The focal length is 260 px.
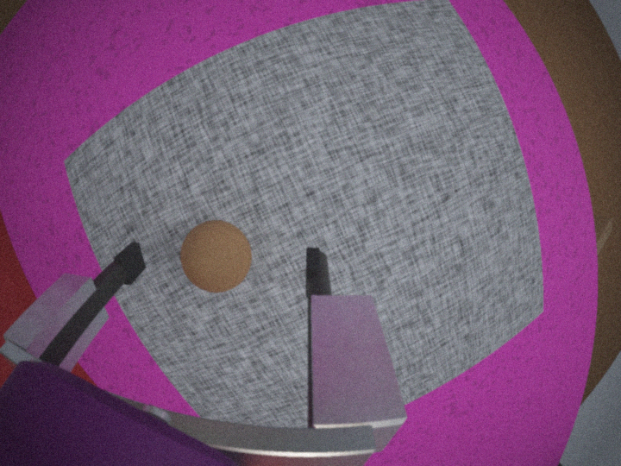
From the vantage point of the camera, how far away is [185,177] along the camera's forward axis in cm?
15.9

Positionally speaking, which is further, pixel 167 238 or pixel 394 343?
pixel 394 343

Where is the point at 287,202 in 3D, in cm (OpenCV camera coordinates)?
(-1.5, -2.0, 16.7)

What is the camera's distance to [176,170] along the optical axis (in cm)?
15.8

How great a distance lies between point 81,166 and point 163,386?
20.1cm

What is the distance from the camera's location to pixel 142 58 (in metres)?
0.142

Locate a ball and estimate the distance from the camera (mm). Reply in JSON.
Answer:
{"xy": [216, 256], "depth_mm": 127}

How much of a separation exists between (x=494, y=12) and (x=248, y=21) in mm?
241

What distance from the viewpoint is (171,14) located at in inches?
5.40

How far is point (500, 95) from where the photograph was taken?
0.538ft

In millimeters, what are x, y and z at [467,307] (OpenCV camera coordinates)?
(134, 63, 190)

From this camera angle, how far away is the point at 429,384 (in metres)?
0.200

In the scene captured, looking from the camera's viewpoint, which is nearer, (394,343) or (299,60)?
(299,60)

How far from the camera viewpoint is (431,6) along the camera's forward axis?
5.84 inches

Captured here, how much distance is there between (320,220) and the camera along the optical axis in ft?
0.558

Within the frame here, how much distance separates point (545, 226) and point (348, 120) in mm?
220

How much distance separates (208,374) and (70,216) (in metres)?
0.179
